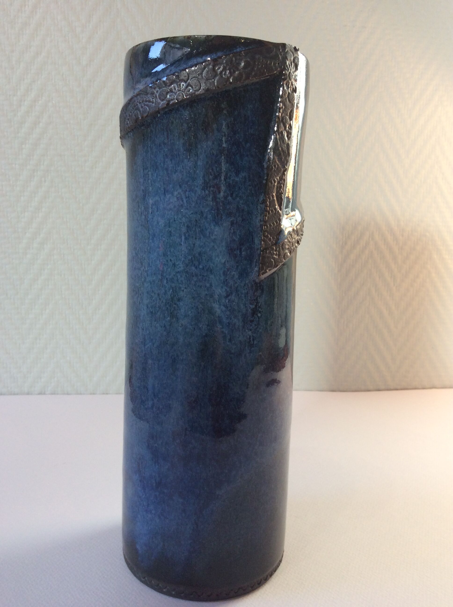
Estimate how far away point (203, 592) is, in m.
0.311
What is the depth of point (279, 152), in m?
0.242
